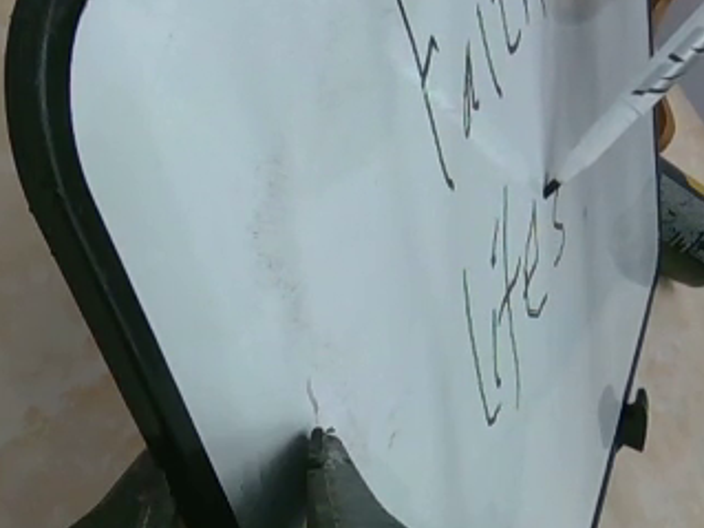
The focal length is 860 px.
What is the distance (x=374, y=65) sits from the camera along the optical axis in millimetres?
166

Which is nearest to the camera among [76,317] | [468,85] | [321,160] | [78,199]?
[78,199]

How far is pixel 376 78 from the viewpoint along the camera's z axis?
0.547ft

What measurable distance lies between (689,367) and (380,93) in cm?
46.1

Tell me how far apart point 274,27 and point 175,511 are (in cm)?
7.2

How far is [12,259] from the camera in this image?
280mm

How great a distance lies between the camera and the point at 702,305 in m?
0.625

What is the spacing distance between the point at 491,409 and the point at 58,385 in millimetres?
136

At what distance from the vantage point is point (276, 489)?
0.129 meters

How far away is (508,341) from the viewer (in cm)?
24.9

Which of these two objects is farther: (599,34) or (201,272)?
(599,34)

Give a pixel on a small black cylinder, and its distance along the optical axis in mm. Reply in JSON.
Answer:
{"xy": [698, 226], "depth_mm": 552}

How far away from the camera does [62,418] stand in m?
0.264

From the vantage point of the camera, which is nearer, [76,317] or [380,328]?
[380,328]

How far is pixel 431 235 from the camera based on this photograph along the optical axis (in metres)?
0.193

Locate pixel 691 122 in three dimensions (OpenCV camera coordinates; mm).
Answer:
(287, -118, 793)

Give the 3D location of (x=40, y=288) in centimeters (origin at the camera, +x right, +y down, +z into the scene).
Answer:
(-10.5, 0.8, 28.2)

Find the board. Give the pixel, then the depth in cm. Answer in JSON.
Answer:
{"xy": [272, 149], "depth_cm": 13.1}

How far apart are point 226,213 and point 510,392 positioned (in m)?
0.153
